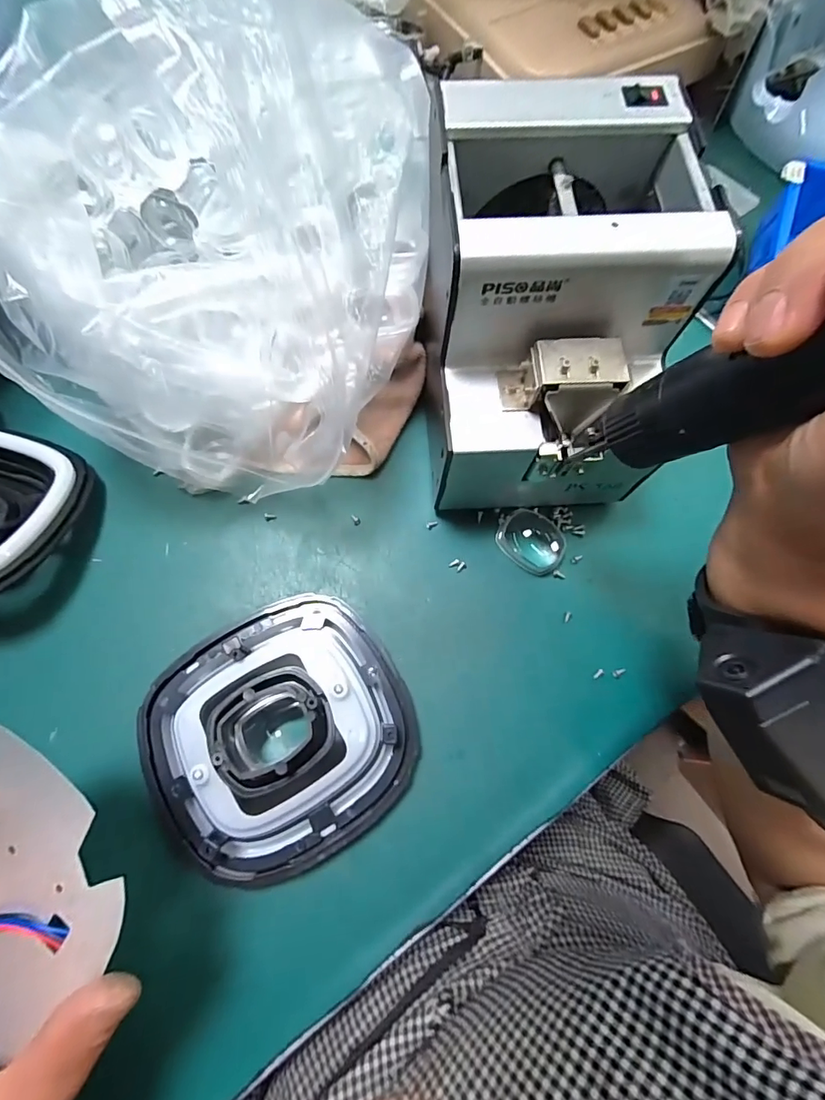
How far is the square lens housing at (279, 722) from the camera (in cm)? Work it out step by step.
Edges: (162, 813), (398, 672)
Physical span: about 15.1 cm
Apparent span = sqrt((398 - 162)^2 + (813 - 672)^2) = 275 px
Focal length: about 480 px
Depth = focal length * physical span / apparent span = 480 * 15.1 / 275 = 26.4 cm
